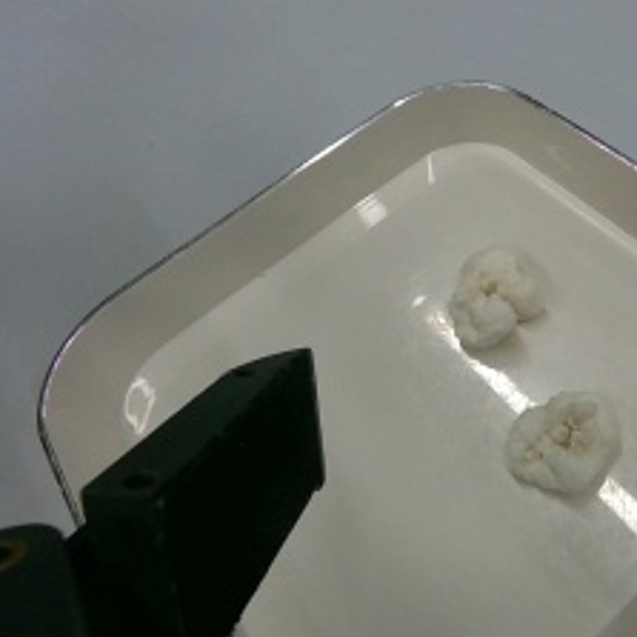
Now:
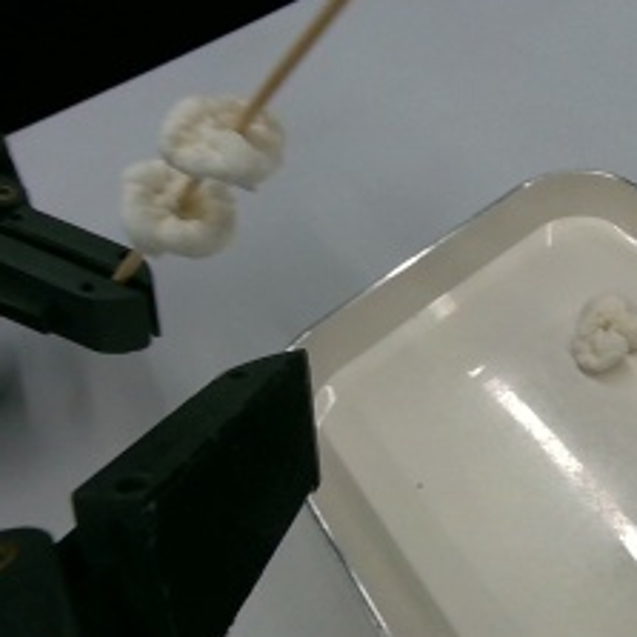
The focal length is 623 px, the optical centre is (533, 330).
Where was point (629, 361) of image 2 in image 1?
[521, 333]
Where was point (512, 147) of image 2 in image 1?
[394, 55]
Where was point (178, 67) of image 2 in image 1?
out of view
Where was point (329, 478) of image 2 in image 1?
hidden
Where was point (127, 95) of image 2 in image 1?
out of view
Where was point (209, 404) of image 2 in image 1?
on the gripper
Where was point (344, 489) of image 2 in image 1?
hidden
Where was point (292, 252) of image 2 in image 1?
[114, 193]
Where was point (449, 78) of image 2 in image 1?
out of view
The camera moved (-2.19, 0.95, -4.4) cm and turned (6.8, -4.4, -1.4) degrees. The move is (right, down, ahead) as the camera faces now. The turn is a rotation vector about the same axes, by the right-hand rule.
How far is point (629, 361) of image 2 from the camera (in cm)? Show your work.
Same point in image 1: (521, 333)
Lens distortion: small
Corrected for the turn = (521, 333) rotated by (-6.8, 4.4, 1.4) degrees = (568, 408)
Shift in x = 568 - 629 = -61 px
Pixels from centre = 568 - 533 = 35 px
Depth = (focal length * move right - pixels from centre * move ahead) / shift = (623 * (-2.19) - 35 * (-4.4)) / (-61) = (-1364.37 - (-154)) / (-61) = -1210.37 / (-61) = 19.8 cm
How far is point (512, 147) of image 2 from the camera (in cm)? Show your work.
Same point in image 1: (394, 55)
Lens distortion: small
Corrected for the turn = (394, 55) rotated by (-6.8, 4.4, 1.4) degrees = (454, 140)
Shift in x = 454 - 512 = -58 px
Pixels from centre = 454 - 533 = -79 px
Depth = (focal length * move right - pixels from centre * move ahead) / shift = (623 * (-2.19) - (-79) * (-4.4)) / (-58) = (-1364.37 - 347.6) / (-58) = -1711.97 / (-58) = 29.5 cm
